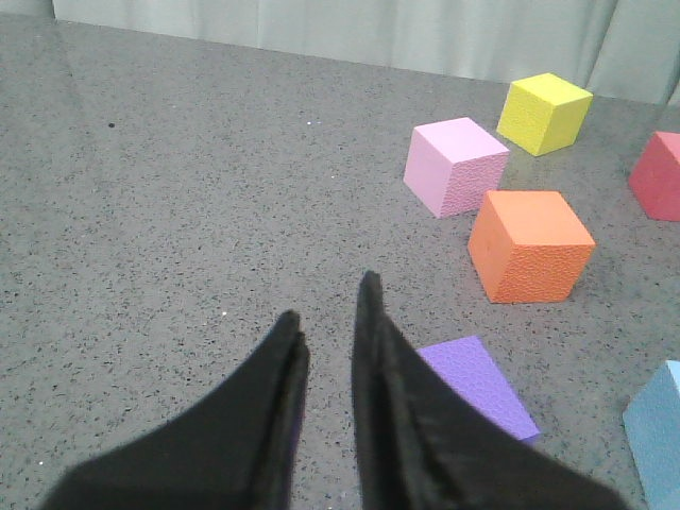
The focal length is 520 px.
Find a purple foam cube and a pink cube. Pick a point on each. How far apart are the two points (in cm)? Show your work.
Purple foam cube: at (461, 361), depth ≈ 27.6 cm
Pink cube: at (457, 162), depth ≈ 42.7 cm
Offset in the image plane ≈ 13.0 cm
Depth offset = 42.7 − 27.6 = 15.1 cm
Straight-line distance = √(offset in the image plane² + depth offset²) = √(13.0² + 15.1²) = 19.9 cm
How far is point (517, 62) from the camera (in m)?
0.69
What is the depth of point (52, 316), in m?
0.35
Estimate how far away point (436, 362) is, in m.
0.27
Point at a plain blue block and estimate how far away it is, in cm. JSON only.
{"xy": [652, 413], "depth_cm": 29.5}
